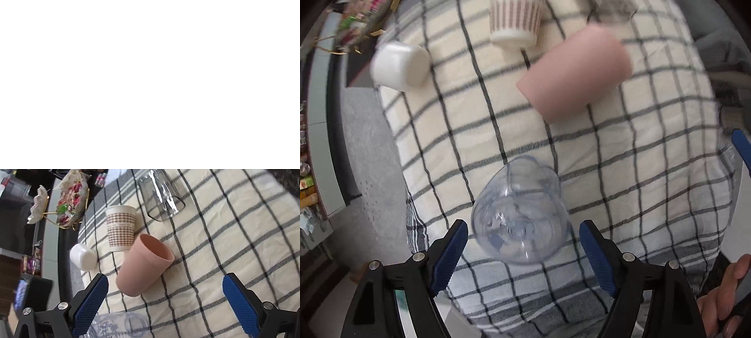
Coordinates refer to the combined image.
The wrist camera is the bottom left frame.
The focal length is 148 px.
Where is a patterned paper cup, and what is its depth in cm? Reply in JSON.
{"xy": [121, 227], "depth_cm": 28.9}
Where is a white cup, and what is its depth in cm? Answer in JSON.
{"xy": [83, 257], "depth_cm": 33.8}
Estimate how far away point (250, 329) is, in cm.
6.0
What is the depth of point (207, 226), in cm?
25.1
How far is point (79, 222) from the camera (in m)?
0.616
